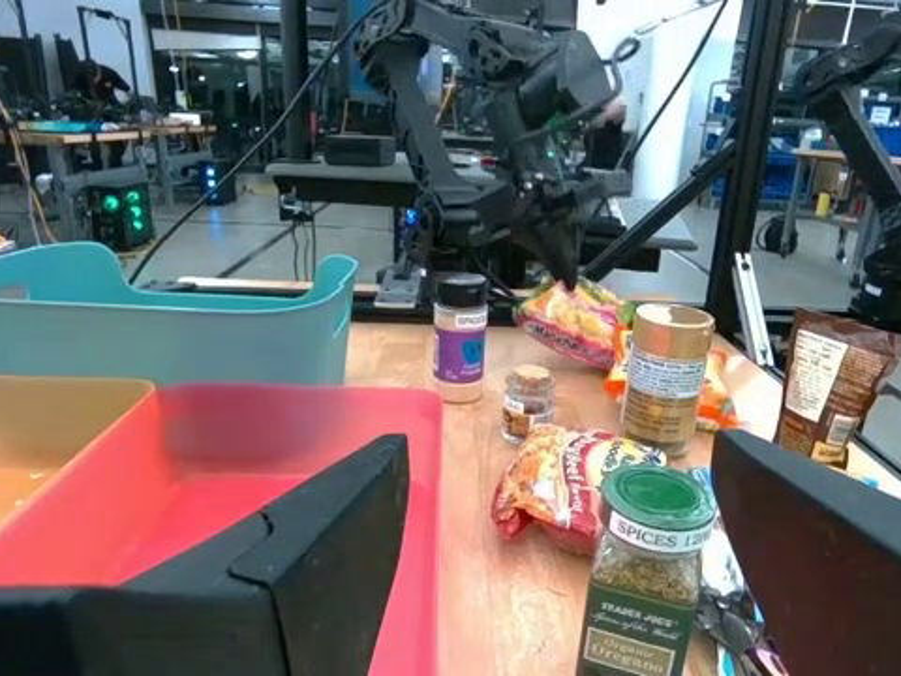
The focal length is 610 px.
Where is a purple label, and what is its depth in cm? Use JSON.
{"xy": [460, 344], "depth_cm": 53.2}
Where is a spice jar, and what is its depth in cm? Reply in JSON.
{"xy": [656, 509], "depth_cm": 21.8}
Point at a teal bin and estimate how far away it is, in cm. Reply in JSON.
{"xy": [34, 312], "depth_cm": 37.0}
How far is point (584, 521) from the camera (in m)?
0.340
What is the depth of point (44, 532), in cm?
28.2
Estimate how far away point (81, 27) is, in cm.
428.9
